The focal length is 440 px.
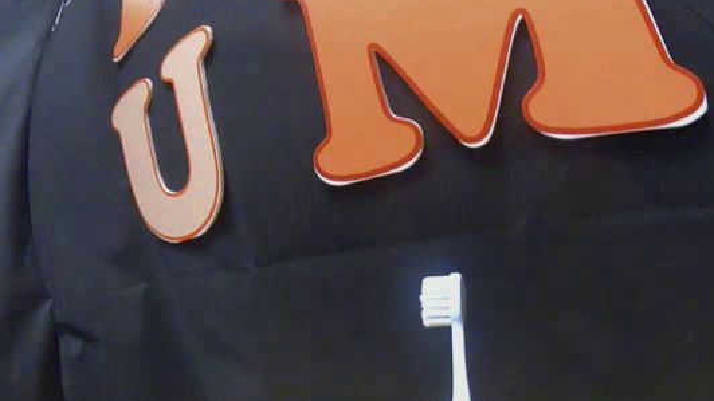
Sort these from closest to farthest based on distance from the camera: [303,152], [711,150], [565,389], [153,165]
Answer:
[711,150] → [565,389] → [303,152] → [153,165]

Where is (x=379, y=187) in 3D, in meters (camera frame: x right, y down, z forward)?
(0.021, -0.015, 0.427)

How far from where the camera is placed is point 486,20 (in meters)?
0.34

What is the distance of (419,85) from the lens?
0.39 m

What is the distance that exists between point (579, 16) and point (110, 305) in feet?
3.06

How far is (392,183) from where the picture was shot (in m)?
0.42

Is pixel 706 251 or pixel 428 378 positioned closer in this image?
pixel 706 251

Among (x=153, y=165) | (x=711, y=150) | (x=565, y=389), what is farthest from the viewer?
(x=153, y=165)

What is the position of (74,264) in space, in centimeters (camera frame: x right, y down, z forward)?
(-65.3, 11.7, 81.8)

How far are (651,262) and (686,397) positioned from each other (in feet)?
0.58

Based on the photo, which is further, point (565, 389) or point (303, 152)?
point (303, 152)

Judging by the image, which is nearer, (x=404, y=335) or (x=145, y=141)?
(x=404, y=335)

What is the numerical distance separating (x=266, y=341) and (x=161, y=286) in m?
0.25

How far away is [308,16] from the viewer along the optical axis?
0.44 meters

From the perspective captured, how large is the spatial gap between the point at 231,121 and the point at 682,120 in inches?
18.97

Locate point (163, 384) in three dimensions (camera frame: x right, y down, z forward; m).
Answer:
(-0.424, 0.395, 0.752)

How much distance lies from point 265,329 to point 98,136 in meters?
0.56

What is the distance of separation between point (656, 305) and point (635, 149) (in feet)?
0.53

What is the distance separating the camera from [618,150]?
0.30 metres

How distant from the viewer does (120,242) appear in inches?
28.65

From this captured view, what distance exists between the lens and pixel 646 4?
0.27 metres

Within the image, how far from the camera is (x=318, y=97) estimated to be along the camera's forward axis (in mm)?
447

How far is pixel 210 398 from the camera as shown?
69.1 cm
